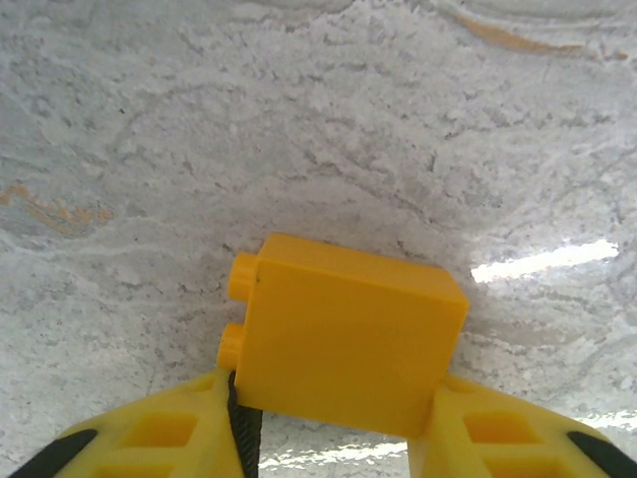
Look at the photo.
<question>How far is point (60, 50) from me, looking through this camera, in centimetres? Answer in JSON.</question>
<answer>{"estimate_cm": 7.4}</answer>
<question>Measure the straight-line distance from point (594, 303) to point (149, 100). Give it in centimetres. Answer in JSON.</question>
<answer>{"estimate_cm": 10.1}</answer>
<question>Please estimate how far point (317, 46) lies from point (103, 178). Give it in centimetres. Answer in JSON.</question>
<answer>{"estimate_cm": 5.0}</answer>
